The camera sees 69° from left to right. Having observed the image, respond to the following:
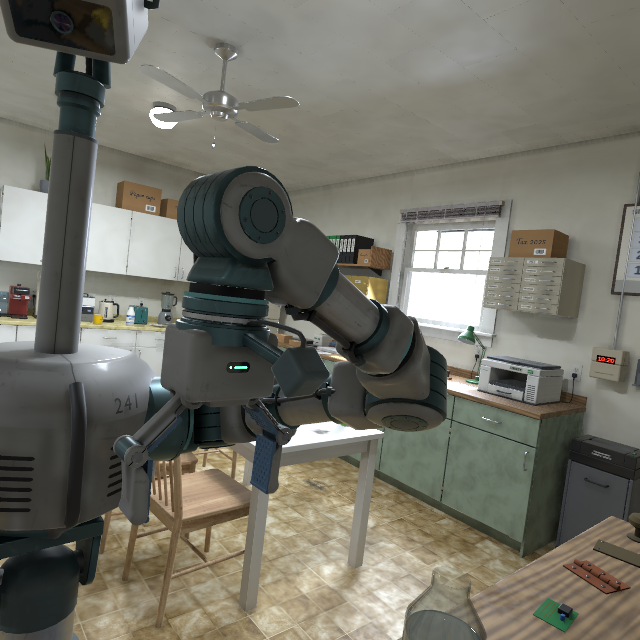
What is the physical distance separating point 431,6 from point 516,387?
2.260 metres

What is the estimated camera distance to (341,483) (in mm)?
3635

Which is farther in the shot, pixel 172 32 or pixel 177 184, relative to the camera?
pixel 177 184

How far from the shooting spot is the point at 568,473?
2.934 meters

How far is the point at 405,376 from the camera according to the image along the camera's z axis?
0.460m

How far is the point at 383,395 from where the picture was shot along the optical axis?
50.9 cm

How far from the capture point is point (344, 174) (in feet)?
16.204

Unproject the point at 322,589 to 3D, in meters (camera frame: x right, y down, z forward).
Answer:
(0.012, 1.336, 2.294)

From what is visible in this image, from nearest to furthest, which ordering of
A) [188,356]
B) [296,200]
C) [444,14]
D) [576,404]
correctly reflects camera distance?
[188,356] < [444,14] < [576,404] < [296,200]

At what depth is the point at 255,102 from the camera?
7.993 feet

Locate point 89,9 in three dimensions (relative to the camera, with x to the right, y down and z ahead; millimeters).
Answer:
(-258, -347, 518)

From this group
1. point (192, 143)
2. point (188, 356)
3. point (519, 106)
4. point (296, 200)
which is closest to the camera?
point (188, 356)

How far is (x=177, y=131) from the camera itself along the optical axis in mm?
4163

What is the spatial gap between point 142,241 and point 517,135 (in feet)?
12.321

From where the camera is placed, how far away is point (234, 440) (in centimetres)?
67.8

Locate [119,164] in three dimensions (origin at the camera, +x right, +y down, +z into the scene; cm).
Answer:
(-218.9, -169.7, 505.2)

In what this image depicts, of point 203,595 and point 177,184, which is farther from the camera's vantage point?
point 177,184

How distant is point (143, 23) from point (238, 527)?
2.737 m

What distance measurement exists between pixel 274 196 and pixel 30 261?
16.020 ft

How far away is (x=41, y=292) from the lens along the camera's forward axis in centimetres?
60.1

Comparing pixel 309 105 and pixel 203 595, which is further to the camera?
pixel 309 105

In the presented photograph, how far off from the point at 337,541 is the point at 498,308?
1939 millimetres

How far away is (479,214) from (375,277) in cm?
127.9
